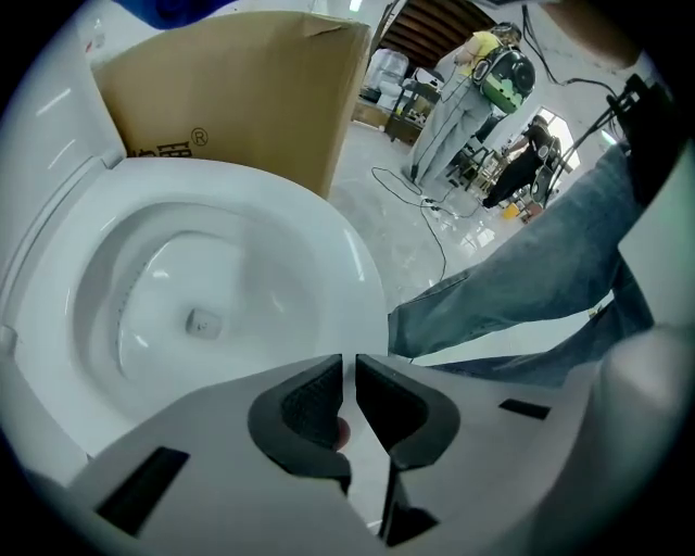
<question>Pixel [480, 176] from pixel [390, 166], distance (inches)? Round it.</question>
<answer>Looks like 76 inches.</answer>
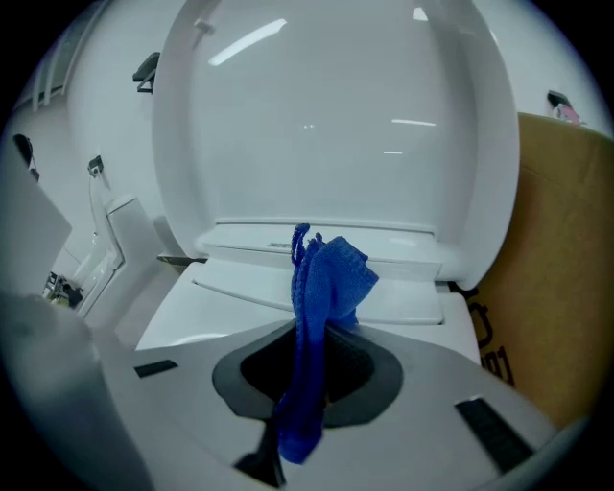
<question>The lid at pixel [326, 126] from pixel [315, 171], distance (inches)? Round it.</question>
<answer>Looks like 2 inches.</answer>
